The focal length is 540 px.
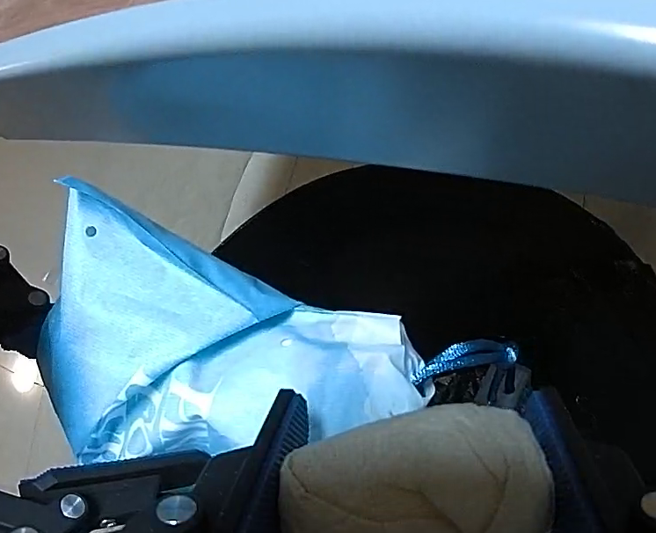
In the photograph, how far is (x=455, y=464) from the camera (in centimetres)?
7.6

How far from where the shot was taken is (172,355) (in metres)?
0.14

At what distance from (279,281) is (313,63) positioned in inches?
5.78

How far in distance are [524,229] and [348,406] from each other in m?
0.09

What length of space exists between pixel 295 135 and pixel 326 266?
0.377 feet

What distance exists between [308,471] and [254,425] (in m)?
0.05

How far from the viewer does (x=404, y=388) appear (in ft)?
0.46

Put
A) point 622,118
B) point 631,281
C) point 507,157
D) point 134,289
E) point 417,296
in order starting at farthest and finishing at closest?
point 417,296, point 631,281, point 134,289, point 507,157, point 622,118

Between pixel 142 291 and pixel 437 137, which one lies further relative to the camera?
pixel 142 291

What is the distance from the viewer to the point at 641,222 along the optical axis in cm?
73.7

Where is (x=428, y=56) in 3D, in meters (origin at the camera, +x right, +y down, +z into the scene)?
(0.013, -0.028, 0.067)

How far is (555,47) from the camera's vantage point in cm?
5.7

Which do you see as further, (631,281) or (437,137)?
(631,281)

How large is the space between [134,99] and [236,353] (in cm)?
6.8

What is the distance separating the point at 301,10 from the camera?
74 millimetres

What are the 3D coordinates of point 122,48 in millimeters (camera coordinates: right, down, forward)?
(-41, -41, 94)

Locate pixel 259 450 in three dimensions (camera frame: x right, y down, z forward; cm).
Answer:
(-1.3, 3.3, 9.4)

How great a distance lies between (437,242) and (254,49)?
5.09 inches

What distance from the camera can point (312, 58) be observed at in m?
0.08

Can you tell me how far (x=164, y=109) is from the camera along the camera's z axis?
109mm

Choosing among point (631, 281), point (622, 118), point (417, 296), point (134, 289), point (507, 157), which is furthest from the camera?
point (417, 296)

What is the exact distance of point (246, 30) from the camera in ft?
0.26

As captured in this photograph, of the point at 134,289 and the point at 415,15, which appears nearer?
the point at 415,15
